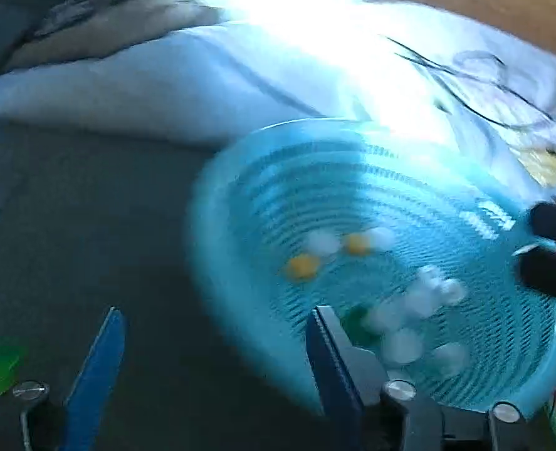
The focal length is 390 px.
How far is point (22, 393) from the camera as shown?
0.221ft

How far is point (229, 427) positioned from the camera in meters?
0.255

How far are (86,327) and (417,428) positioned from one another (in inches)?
11.61

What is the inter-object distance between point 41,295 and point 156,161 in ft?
0.839

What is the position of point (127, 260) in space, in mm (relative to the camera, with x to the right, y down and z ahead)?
(-147, 36, 357)

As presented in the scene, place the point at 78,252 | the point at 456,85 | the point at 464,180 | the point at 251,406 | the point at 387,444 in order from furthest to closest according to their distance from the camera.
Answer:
the point at 456,85
the point at 464,180
the point at 78,252
the point at 251,406
the point at 387,444

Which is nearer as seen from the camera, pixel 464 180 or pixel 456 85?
pixel 464 180

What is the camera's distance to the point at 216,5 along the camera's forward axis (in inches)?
33.60

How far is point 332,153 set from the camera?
0.432 m

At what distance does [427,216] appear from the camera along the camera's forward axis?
44.9 cm

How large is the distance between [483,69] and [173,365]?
0.877 meters

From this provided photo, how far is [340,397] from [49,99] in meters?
0.631

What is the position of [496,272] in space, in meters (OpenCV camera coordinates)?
(0.246, 0.052, 0.377)

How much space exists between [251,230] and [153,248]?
103mm

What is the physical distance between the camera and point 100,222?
38.9 cm

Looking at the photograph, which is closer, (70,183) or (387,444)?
(387,444)

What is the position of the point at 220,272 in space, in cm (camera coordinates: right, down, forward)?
(-3.6, 2.9, 23.9)

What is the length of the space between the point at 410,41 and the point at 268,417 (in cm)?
81.0

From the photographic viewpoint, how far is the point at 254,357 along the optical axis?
20.3 cm

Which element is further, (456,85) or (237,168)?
(456,85)

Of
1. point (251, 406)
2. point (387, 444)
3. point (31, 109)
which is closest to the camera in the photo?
point (387, 444)

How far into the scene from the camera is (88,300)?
309 mm

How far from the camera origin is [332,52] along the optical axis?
0.600 m
